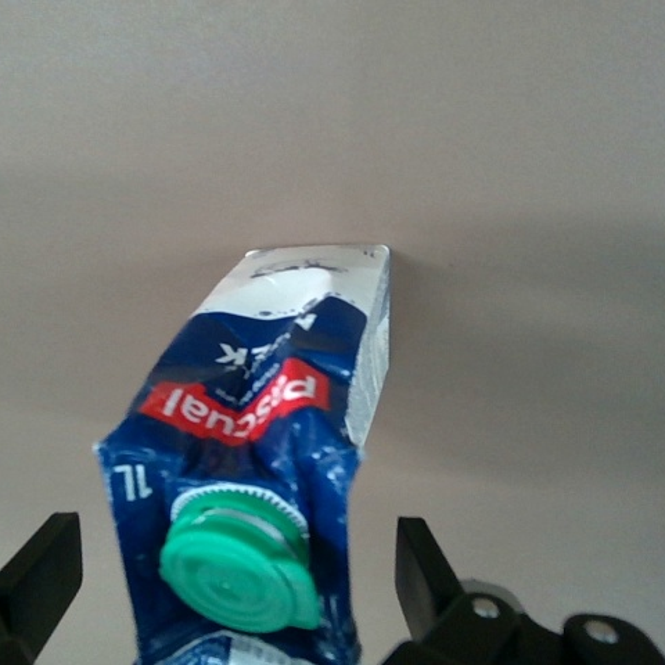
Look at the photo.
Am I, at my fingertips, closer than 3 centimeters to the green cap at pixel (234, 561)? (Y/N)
N

